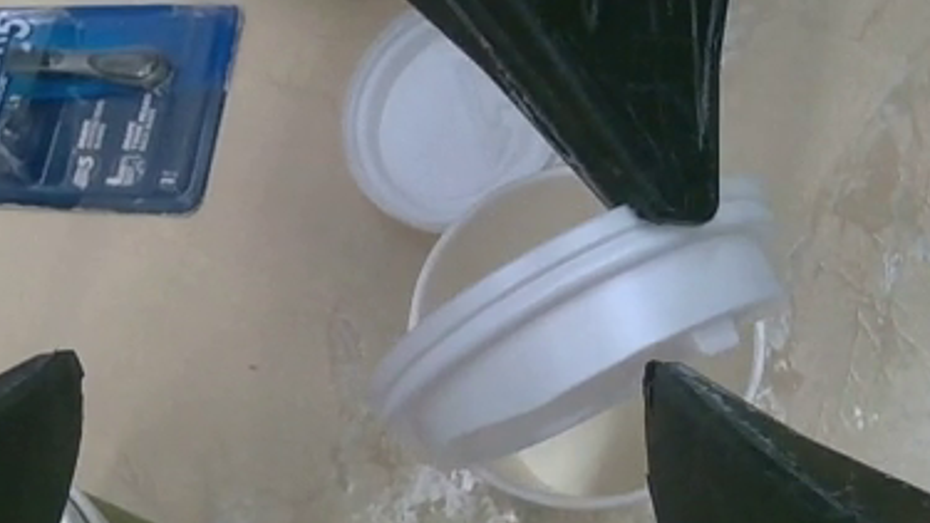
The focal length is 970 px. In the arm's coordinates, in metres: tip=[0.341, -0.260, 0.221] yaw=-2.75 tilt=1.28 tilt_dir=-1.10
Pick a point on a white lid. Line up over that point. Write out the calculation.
White lid: pixel (432, 135)
Spot straight below the gripper: (420, 445)
Gap right in the image ~ -0.028 m
Gap up in the image ~ 0.152 m
Image right, in the arm's axes = (cos(yaw), sin(yaw)) = (cos(-2.75), sin(-2.75)) = (-0.924, -0.382)
Image up, in the arm's axes = (-sin(yaw), cos(yaw)) = (0.382, -0.924)
Move = gap right * image right + gap up * image up = -0.028 * (-0.924, -0.382) + 0.152 * (0.382, -0.924) = (0.084, -0.130) m
Target = tip + move = (0.341, -0.260) + (0.084, -0.130) = (0.425, -0.390) m
Length of the move = sqrt(0.084**2 + (-0.130)**2) = 0.155 m
Lined up already (within 0.02 m)? 0.155 >= 0.02, so no
